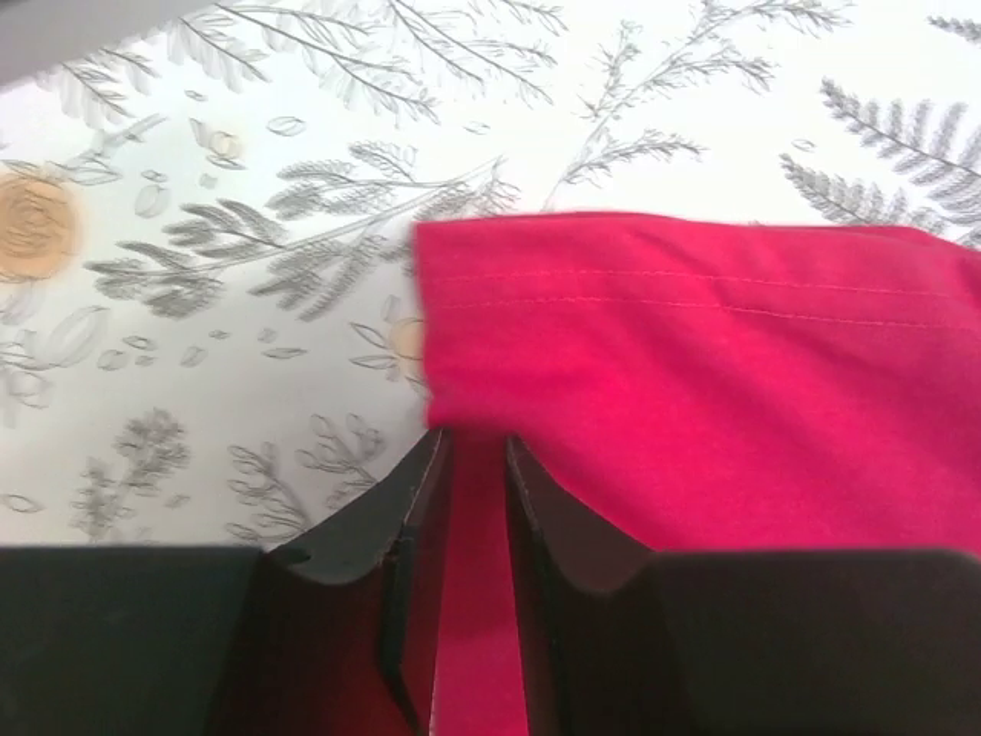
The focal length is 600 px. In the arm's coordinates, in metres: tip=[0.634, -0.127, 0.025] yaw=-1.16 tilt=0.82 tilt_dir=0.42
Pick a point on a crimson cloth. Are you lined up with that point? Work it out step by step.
Crimson cloth: at (730, 387)
Where the gripper would land, going straight down: (473, 445)
Offset right in the picture ≈ 0.063 m
Offset up in the picture ≈ 0.015 m
Picture right, in the arm's axes = (cos(yaw), sin(yaw)) = (cos(-1.16), sin(-1.16)) = (0.399, -0.917)
Picture up, in the arm's axes = (-sin(yaw), cos(yaw)) = (0.917, 0.399)
Move = offset right × picture right + offset up × picture up = 0.063 × (0.399, -0.917) + 0.015 × (0.917, 0.399) = (0.039, -0.052) m
New position = tip + move = (0.634, -0.127) + (0.039, -0.052) = (0.673, -0.179) m
Distance to move = √(0.039² + (-0.052)²) = 0.065 m
Lined up (within 0.02 m)? 0.065 ≥ 0.02, so no
